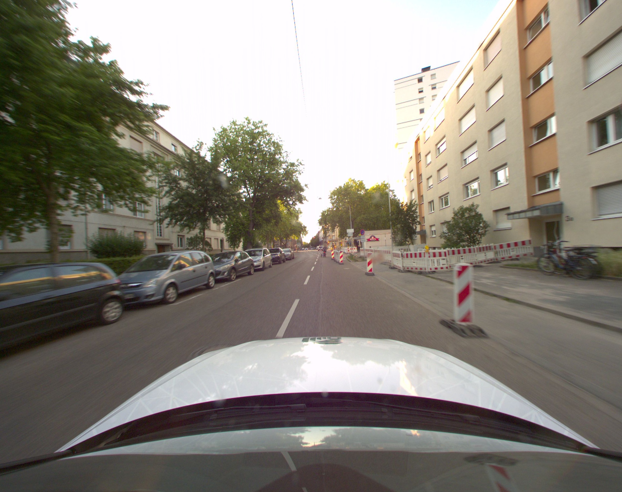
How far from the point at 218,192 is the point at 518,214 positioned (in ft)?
64.3

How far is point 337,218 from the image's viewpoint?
58.0 meters

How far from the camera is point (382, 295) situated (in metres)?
7.24

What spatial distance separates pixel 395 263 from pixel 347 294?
834 centimetres

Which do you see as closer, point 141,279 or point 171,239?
point 141,279

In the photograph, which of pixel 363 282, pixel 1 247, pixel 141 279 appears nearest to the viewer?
pixel 141 279

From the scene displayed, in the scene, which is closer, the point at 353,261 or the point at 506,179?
the point at 506,179

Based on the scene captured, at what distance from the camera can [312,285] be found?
929cm

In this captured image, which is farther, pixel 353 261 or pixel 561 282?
pixel 353 261

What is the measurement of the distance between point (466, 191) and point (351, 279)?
615 inches

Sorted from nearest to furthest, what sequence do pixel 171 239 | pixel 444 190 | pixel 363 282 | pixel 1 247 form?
1. pixel 363 282
2. pixel 1 247
3. pixel 444 190
4. pixel 171 239

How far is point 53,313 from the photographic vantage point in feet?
14.5

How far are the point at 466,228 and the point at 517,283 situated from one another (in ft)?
31.4

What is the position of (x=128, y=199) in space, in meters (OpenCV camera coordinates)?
(-7.88, -1.99, 10.69)

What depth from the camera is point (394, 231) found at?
34831 millimetres

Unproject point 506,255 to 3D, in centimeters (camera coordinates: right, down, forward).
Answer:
(1102, 55, 1324)

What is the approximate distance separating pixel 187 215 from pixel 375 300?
1611 centimetres

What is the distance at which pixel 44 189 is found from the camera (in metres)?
8.68

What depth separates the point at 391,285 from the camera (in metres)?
9.24

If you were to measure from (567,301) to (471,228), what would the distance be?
12.0m

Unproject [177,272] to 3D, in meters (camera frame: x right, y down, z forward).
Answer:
(-4.24, 0.83, 7.83)

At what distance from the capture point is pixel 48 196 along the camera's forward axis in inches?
344

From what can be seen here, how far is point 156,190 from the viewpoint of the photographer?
477 inches
